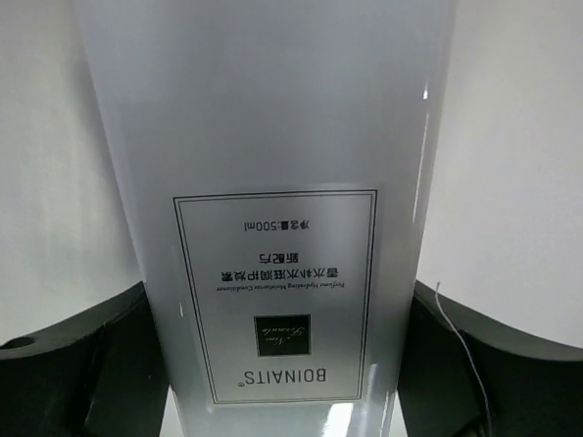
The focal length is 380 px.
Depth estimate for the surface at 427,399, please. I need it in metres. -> It's about 0.096m away.
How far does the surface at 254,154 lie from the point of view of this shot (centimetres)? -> It's roughly 8.0cm from the lens.
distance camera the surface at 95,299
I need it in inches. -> Around 6.0in.
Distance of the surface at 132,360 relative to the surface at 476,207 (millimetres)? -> Just about 160mm.
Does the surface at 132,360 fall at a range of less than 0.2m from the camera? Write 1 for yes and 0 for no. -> 1
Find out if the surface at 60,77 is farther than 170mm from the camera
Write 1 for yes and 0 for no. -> 0
